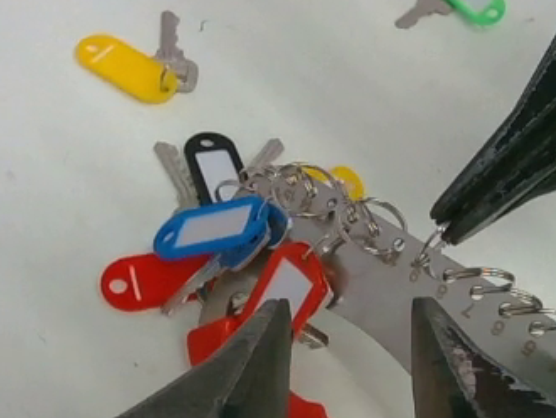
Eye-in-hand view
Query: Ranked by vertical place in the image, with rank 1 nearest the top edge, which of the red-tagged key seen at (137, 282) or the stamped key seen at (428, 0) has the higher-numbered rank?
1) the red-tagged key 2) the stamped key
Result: 1
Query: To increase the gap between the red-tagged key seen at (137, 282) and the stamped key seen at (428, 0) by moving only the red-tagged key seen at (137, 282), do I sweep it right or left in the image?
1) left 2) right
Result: 1
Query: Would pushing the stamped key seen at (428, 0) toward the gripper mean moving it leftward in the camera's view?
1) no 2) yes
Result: 2
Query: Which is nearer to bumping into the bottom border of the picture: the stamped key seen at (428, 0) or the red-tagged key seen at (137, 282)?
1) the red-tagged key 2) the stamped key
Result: 1
